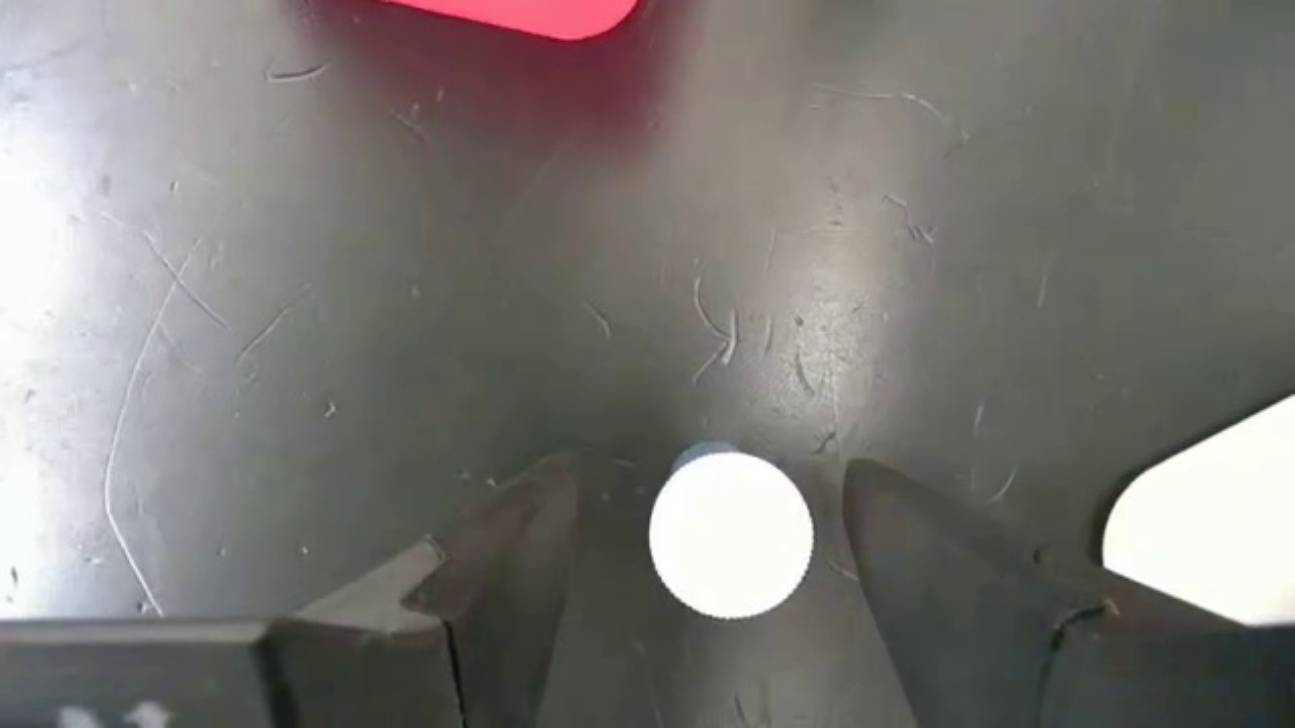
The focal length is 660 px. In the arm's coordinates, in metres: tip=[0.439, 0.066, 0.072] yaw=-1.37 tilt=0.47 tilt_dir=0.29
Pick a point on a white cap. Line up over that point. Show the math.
White cap: pixel (731, 532)
Going straight down, the gripper lands at: (713, 484)
Gap right in the image ~ 0.003 m
Gap up in the image ~ -0.008 m
Image right, in the arm's axes = (cos(yaw), sin(yaw)) = (cos(-1.37), sin(-1.37)) = (0.199, -0.980)
Image up, in the arm's axes = (-sin(yaw), cos(yaw)) = (0.980, 0.199)
Move = gap right * image right + gap up * image up = 0.003 * (0.199, -0.980) + (-0.008) * (0.980, 0.199) = (-0.007, -0.005) m
New position = tip + move = (0.439, 0.066) + (-0.007, -0.005) = (0.432, 0.061) m
Length of the move = sqrt((-0.007)**2 + (-0.005)**2) = 0.009 m
Already lined up (within 0.02 m)? 0.009 < 0.02, so yes
